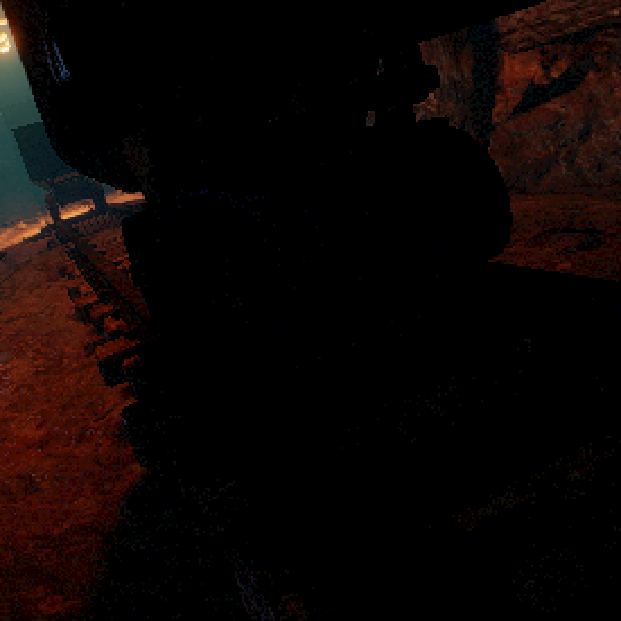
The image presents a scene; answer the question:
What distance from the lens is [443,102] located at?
425cm

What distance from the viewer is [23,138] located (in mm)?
9145

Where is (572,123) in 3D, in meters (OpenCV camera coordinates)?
(1.38, -1.03, 3.93)

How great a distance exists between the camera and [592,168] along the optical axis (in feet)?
12.9

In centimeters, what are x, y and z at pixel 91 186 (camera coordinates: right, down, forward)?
(-321, -185, 1011)

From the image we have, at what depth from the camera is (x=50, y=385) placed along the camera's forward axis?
3394mm

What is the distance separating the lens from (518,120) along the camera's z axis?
4096 millimetres

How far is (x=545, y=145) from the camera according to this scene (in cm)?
403

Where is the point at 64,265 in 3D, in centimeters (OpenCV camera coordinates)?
(-192, -38, 542)

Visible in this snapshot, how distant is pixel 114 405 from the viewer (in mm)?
2913

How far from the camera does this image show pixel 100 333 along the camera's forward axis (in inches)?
127

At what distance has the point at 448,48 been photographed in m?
4.09
